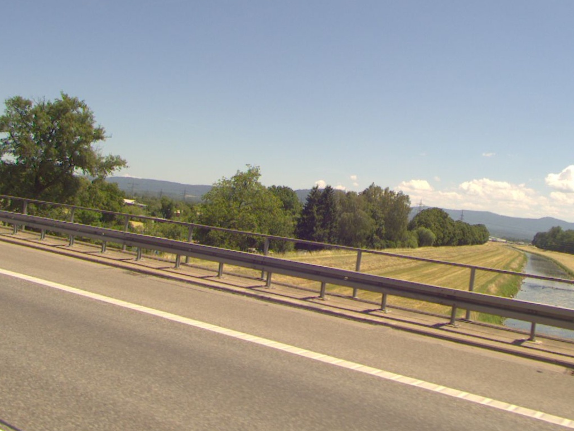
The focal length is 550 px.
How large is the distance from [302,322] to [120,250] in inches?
347

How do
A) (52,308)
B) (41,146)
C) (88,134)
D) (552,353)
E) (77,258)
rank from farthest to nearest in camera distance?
(41,146)
(88,134)
(77,258)
(552,353)
(52,308)

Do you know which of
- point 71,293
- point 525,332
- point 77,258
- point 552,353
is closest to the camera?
point 552,353

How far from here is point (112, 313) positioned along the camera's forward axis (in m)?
7.78

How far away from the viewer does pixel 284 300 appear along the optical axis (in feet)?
34.2

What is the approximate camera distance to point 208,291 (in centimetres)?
1108

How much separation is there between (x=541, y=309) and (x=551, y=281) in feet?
4.12

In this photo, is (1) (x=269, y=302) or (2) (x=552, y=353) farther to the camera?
(1) (x=269, y=302)

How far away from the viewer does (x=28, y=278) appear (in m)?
9.96

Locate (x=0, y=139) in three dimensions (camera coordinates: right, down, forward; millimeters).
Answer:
(-31246, -7902, 62396)

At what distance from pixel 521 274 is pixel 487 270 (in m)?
0.59

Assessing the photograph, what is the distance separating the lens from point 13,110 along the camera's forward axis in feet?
203

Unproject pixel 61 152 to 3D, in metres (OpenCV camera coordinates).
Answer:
(-23.74, -6.43, 59.80)

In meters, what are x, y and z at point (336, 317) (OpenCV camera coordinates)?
(0.88, 1.73, 9.63)

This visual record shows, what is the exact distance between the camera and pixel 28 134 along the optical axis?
209 ft

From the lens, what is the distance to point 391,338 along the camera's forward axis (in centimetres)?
829

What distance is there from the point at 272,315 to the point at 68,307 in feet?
10.2

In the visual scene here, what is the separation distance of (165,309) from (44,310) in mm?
1761

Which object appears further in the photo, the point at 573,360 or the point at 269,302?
the point at 269,302

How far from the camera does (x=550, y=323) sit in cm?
828

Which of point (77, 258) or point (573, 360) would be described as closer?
point (573, 360)

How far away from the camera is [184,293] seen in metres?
10.2

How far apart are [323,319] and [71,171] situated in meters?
59.6
